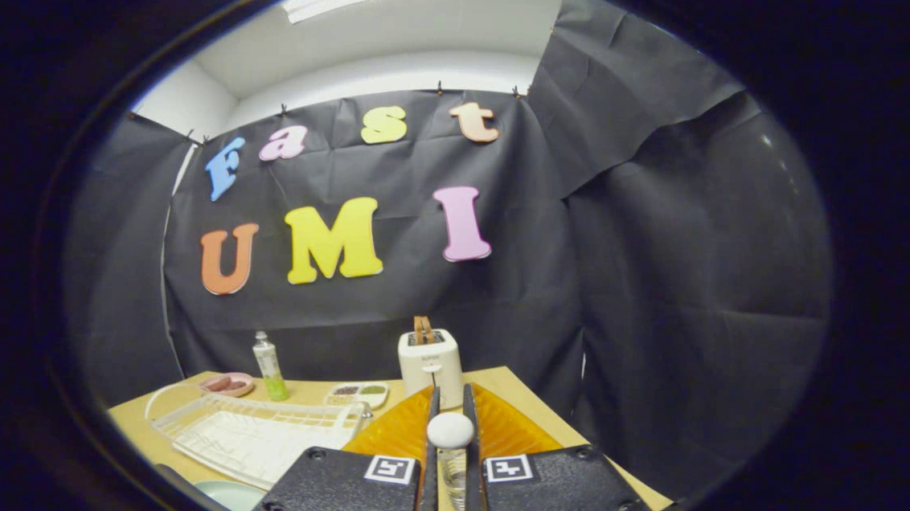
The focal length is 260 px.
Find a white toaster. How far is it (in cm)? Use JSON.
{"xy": [430, 361], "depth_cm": 49.1}
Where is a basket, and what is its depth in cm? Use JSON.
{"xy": [280, 429], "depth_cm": 34.2}
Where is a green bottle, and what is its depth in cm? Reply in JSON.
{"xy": [265, 354], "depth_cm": 51.6}
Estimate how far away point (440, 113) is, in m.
0.90
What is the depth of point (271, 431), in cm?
32.2
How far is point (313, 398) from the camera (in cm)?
57.1
